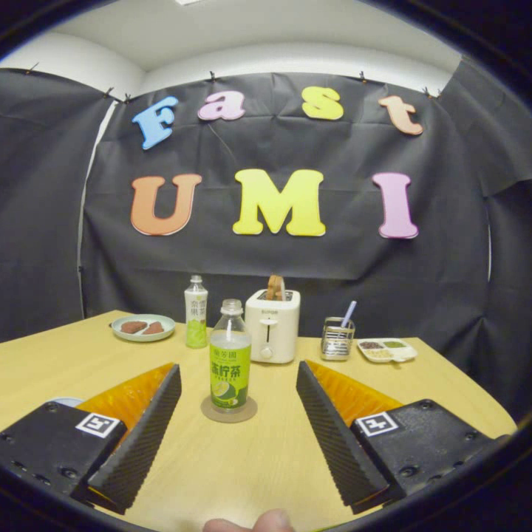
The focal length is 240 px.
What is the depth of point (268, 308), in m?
0.492
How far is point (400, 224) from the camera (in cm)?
66.8
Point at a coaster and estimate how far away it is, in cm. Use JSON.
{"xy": [230, 417], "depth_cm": 29.4}
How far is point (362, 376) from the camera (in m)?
0.404
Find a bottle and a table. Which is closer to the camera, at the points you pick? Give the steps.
Bottle: pixel (230, 363), depth ≈ 29.3 cm
Table: pixel (57, 370), depth ≈ 32.6 cm
Depths: 29.3 < 32.6
Answer: bottle
